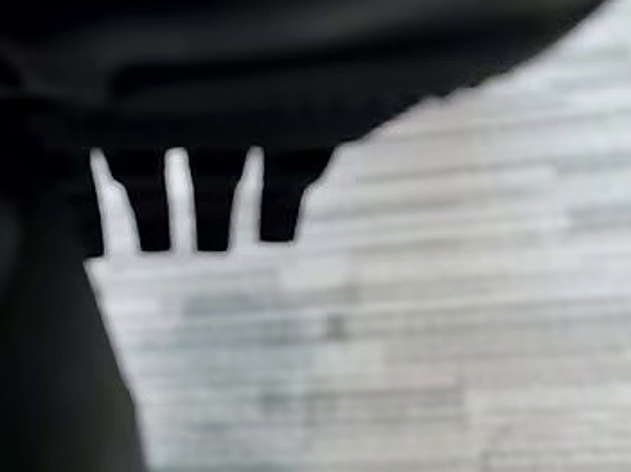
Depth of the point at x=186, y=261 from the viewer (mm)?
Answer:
Estimated at 665 mm.
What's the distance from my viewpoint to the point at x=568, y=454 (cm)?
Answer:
It's roughly 57.4 cm from the lens.
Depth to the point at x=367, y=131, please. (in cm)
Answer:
7.3 cm or so.
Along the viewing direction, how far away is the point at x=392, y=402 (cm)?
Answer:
Close to 59.3 cm.
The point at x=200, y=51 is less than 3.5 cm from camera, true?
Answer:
Nope
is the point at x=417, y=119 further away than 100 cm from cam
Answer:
Nope
